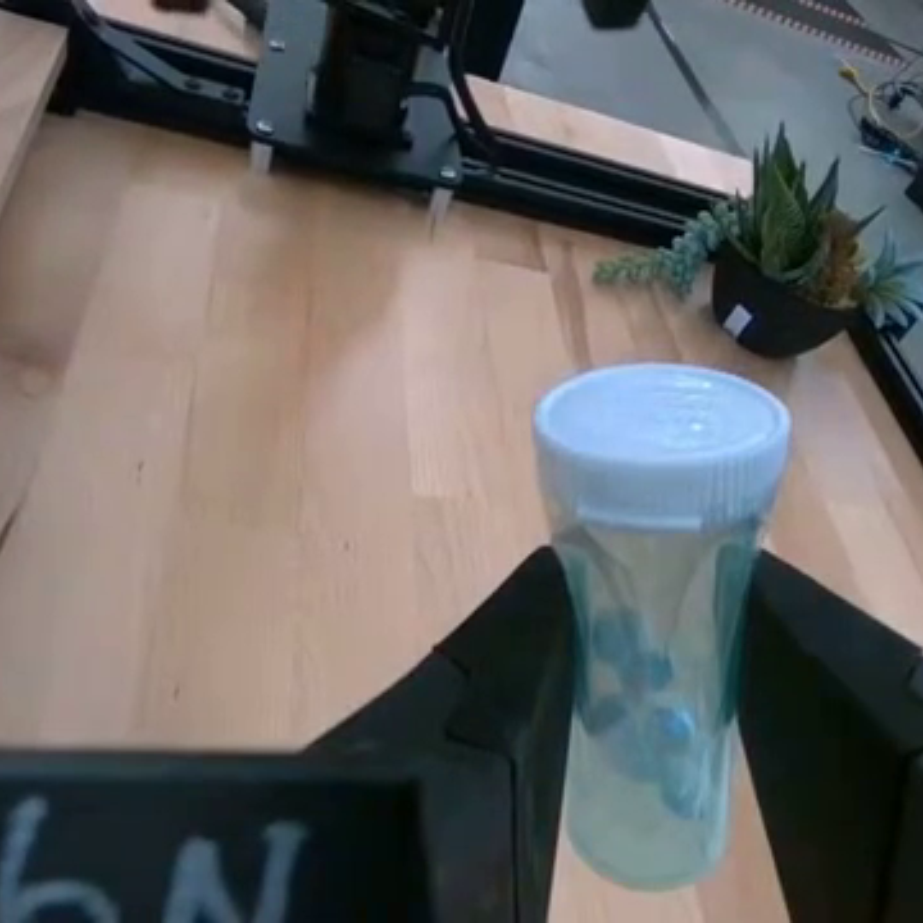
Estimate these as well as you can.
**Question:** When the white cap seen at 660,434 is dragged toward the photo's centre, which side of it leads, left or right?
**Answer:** left

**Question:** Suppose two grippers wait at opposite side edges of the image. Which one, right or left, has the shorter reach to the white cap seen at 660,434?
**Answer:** right

